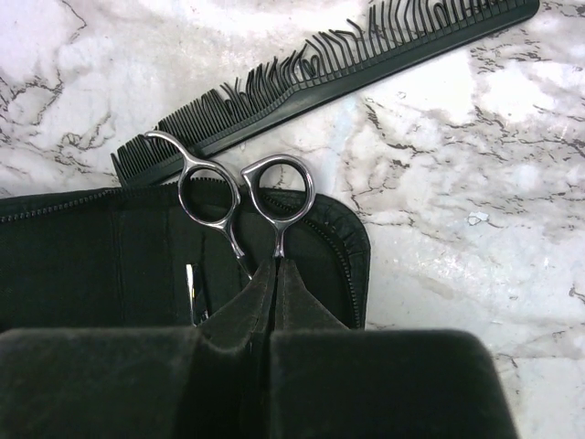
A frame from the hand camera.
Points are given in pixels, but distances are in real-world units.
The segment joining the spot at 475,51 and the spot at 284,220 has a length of 9 centimeters.
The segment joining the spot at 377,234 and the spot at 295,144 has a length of 5 centimeters.
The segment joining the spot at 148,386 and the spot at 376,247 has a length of 13 centimeters.
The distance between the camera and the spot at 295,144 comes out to 14 centimeters.
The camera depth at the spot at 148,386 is 3 centimeters.
